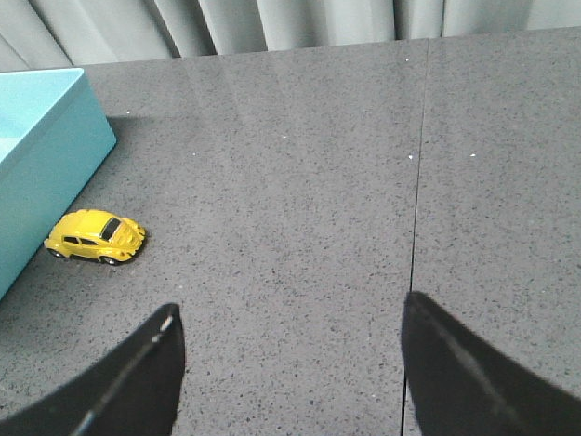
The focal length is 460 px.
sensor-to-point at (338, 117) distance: 536 mm
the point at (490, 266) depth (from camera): 370 mm
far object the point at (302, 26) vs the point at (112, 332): The point at (302, 26)
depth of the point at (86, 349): 399 mm
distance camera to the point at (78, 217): 461 mm
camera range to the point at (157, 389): 92 mm
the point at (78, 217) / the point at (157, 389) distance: 414 mm
